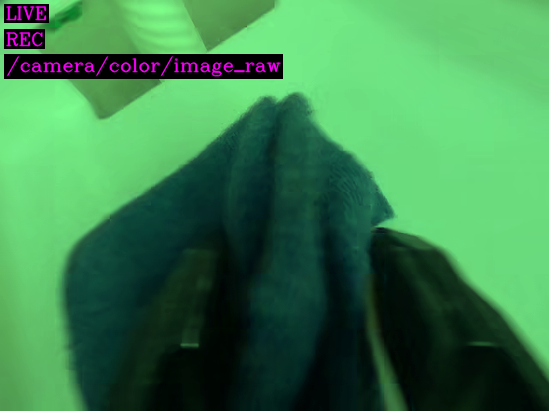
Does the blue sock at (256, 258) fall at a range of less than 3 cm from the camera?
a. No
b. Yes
a
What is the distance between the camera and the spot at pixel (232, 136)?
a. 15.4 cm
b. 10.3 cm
b
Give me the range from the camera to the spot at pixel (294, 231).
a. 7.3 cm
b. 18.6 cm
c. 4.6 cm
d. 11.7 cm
a
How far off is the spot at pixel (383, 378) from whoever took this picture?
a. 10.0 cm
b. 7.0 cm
b
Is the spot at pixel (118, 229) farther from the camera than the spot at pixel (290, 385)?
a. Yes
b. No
a
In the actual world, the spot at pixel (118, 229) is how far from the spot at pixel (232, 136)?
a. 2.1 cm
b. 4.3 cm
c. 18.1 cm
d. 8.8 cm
b
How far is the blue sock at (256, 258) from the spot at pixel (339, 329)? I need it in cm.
2.2 cm
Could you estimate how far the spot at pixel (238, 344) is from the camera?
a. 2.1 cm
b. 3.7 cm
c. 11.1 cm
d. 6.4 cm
d
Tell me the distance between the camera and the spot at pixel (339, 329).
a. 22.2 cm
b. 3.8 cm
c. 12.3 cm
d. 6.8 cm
d
